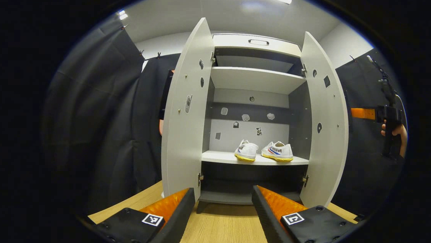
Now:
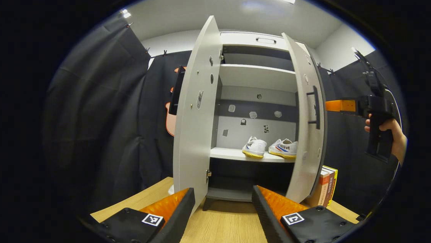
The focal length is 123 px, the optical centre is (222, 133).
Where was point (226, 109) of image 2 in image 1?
[218, 111]
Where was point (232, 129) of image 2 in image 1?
[224, 132]
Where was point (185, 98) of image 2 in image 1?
[172, 102]
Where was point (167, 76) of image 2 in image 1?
[160, 79]
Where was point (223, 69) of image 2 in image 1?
[215, 71]
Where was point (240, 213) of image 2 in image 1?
[234, 216]
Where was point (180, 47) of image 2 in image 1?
[175, 49]
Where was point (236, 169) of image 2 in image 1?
[228, 172]
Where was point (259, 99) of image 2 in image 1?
[251, 101]
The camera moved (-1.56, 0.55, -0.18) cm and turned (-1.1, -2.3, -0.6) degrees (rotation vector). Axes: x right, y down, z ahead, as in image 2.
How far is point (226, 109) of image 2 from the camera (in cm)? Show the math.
In image 1: (218, 111)
Lens distortion: small
With the camera's turn undone = (218, 111) rotated by (1.1, 2.3, 0.6) degrees = (223, 109)
Shift in x = 223 − 226 = -3 px, too small to triangulate
Estimated depth ≈ 75.9 cm
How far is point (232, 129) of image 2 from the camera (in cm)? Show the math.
In image 1: (224, 132)
Lens distortion: small
With the camera's turn undone = (224, 132) rotated by (1.1, 2.3, 0.6) degrees = (229, 130)
Shift in x = 229 − 232 = -3 px, too small to triangulate
Estimated depth ≈ 75.7 cm
